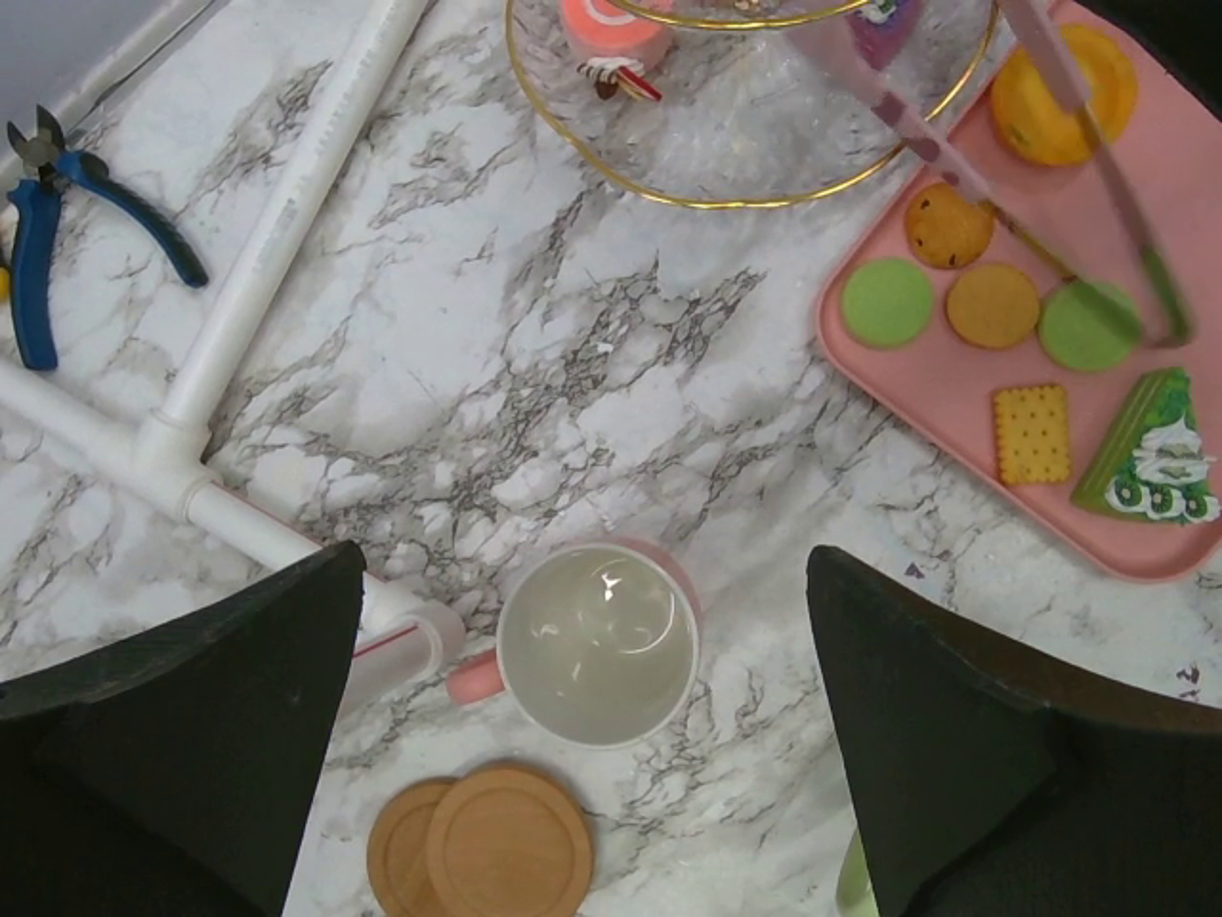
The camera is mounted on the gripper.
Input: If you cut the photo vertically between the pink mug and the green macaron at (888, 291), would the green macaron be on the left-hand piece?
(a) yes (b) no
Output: b
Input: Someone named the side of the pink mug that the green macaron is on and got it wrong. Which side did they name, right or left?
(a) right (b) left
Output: b
